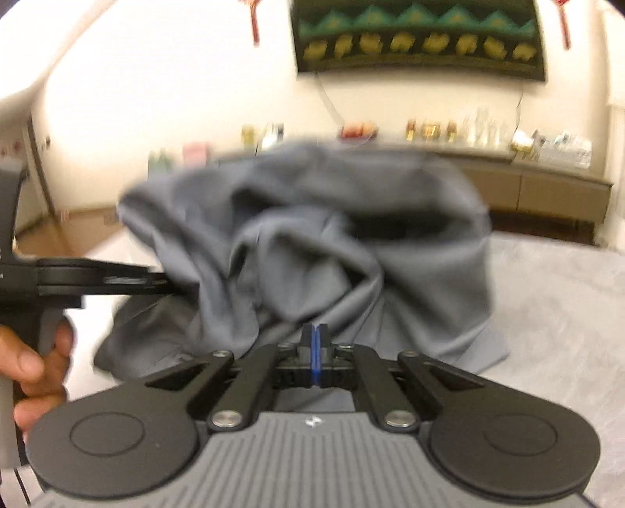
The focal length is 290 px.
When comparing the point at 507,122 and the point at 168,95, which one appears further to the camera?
the point at 168,95

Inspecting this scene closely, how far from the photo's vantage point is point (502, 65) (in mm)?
1028

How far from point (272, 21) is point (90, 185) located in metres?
2.768

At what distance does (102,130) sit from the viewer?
2.148 metres

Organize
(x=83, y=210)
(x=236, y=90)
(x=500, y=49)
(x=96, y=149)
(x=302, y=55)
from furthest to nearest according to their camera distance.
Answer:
(x=83, y=210) > (x=96, y=149) > (x=236, y=90) > (x=302, y=55) > (x=500, y=49)

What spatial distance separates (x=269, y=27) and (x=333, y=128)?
82.1cm

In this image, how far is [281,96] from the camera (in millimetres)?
1630

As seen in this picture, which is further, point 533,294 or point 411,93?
point 411,93

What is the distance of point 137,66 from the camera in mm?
1705

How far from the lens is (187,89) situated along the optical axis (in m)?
1.757

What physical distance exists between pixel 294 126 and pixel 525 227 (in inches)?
59.02

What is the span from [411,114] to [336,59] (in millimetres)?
531

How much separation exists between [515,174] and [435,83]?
0.682m

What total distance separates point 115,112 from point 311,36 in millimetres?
1991

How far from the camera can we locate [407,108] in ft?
4.728

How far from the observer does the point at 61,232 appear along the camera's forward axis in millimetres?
2509

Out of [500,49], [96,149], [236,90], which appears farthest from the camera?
[96,149]

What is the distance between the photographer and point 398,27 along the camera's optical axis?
1.099 metres

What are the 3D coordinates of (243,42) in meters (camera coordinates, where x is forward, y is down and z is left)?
(1.468, -1.490, 0.463)

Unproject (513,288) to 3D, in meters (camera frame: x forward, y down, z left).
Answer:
(0.267, 0.022, -0.217)

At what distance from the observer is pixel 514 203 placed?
1.172 metres

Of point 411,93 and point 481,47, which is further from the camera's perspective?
point 411,93

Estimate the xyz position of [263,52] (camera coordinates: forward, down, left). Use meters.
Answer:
(1.480, -1.381, 0.319)
